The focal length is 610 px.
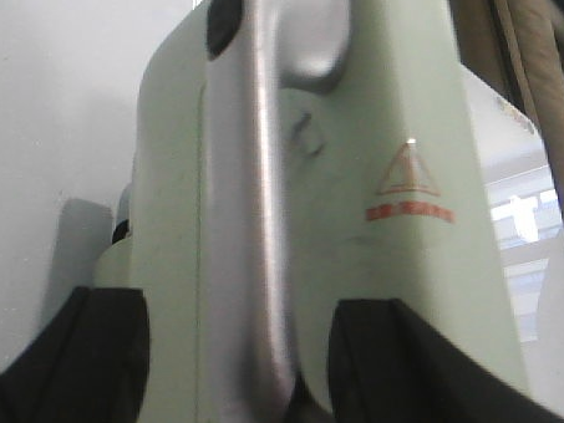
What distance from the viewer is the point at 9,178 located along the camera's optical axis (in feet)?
1.082

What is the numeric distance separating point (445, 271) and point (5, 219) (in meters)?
0.259

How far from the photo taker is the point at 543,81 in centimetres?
156.0

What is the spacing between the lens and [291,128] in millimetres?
171

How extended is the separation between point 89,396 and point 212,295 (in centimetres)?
3.5

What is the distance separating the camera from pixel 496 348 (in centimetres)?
14.9

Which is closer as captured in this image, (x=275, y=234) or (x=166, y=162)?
(x=275, y=234)

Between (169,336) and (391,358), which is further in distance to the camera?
(169,336)

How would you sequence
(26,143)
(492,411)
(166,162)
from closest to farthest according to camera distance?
(492,411) < (166,162) < (26,143)

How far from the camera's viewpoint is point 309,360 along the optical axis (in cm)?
12.9

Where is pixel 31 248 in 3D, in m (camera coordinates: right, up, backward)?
(-0.136, -0.020, -0.328)

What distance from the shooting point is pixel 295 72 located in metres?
0.151

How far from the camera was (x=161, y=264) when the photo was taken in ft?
0.682

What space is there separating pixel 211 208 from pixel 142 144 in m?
0.136

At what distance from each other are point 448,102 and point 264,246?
0.081 meters

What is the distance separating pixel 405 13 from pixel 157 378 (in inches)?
5.02

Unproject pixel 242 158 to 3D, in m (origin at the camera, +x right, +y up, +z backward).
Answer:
(-0.008, 0.010, -0.119)

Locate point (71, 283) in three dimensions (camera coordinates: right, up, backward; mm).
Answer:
(-118, -40, -340)

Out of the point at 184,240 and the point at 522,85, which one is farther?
the point at 522,85

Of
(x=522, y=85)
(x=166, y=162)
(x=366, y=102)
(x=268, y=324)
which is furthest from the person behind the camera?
(x=522, y=85)

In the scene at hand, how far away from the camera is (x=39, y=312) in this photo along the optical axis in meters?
0.322

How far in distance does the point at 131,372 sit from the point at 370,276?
6.6 cm

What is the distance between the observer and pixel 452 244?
0.146m
